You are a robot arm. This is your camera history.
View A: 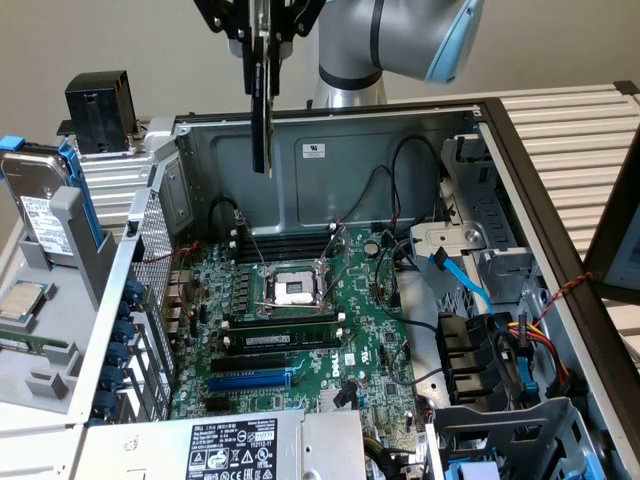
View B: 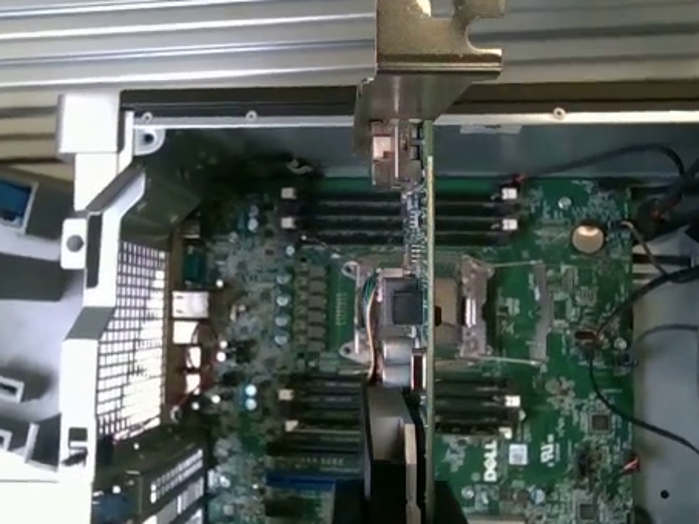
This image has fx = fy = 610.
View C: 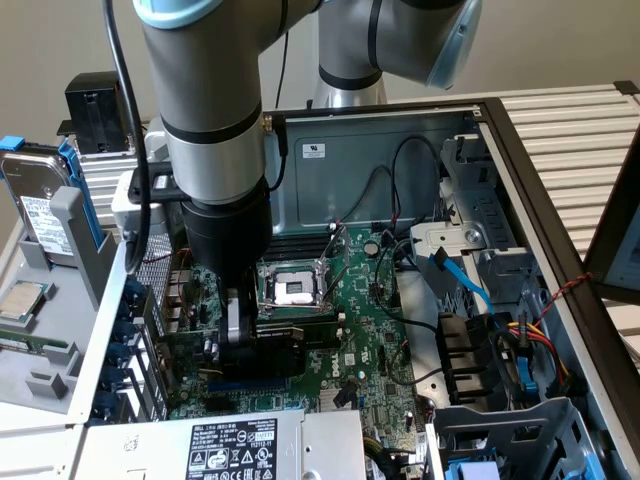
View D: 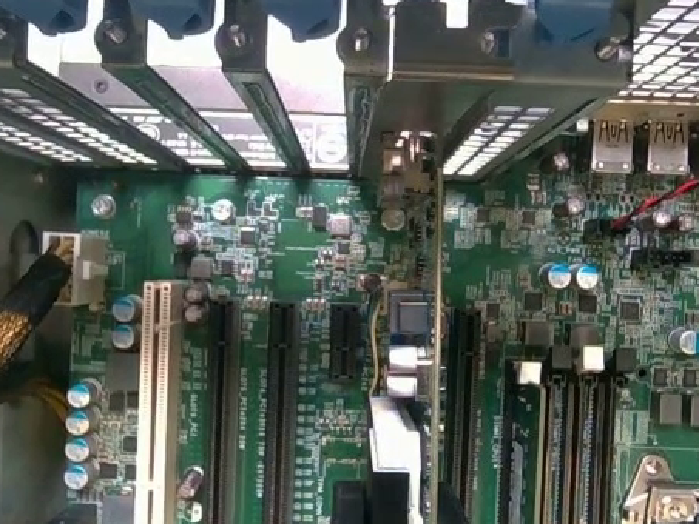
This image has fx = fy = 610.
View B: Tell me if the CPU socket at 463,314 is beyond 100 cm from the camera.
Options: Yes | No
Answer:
No
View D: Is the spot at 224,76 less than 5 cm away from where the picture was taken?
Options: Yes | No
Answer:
No
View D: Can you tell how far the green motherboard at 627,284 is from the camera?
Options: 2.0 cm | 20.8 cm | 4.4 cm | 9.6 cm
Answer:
20.8 cm
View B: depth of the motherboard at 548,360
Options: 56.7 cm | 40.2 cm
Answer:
40.2 cm
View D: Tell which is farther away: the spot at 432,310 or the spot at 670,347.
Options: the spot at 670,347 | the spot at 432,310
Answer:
the spot at 670,347
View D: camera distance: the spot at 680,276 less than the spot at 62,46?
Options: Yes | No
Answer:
No
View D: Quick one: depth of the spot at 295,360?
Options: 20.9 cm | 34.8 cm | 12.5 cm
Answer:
20.9 cm
